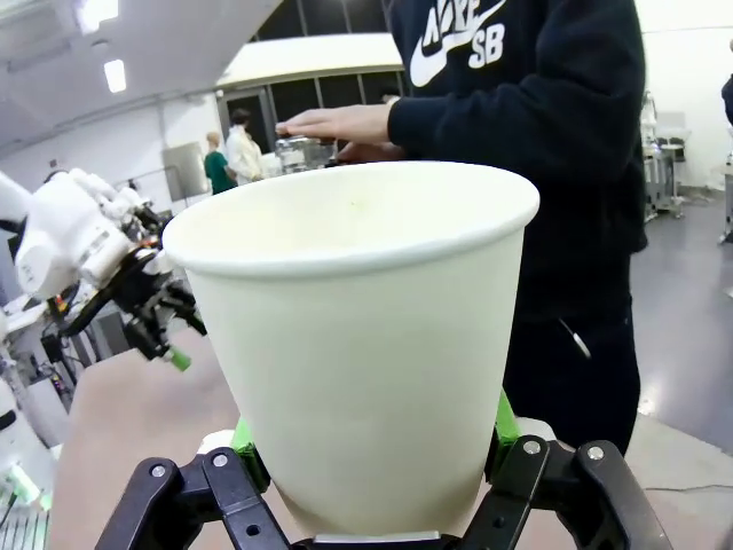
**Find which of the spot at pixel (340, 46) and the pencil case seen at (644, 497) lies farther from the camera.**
No pencil case in view.

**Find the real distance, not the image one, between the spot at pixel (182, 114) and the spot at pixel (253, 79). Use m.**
Approx. 1.1 m.

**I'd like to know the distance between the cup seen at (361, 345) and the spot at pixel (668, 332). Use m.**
Approx. 2.5 m.

